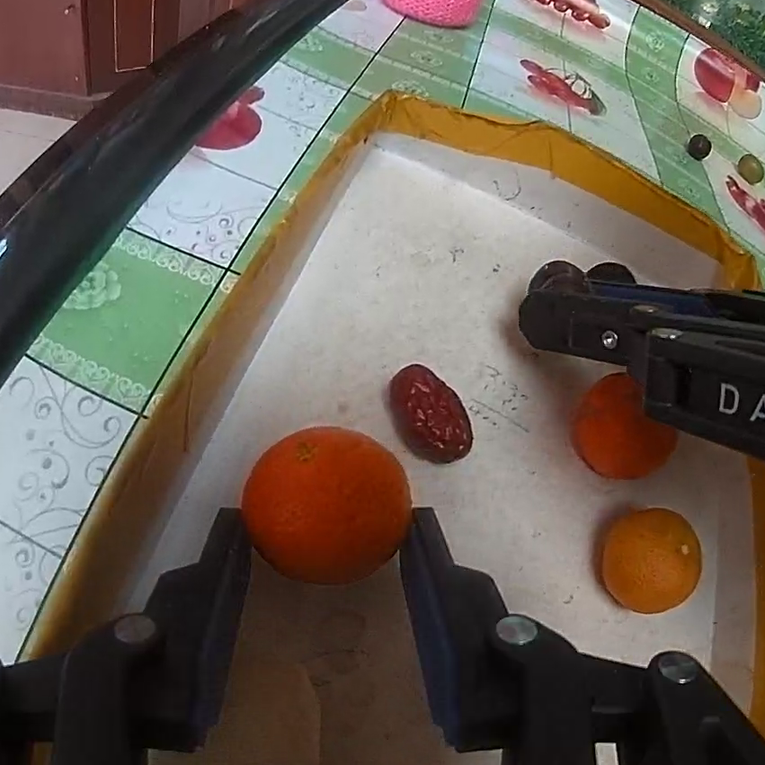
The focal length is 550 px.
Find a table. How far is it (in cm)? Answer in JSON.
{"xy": [170, 212], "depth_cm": 18.7}
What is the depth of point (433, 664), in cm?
7.7
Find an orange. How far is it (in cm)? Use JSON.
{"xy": [327, 504], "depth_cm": 10.2}
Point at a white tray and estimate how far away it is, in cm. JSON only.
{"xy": [422, 230], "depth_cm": 20.5}
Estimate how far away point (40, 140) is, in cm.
124.1
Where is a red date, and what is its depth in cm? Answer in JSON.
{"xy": [431, 414], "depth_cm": 14.8}
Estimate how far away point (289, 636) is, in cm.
12.5
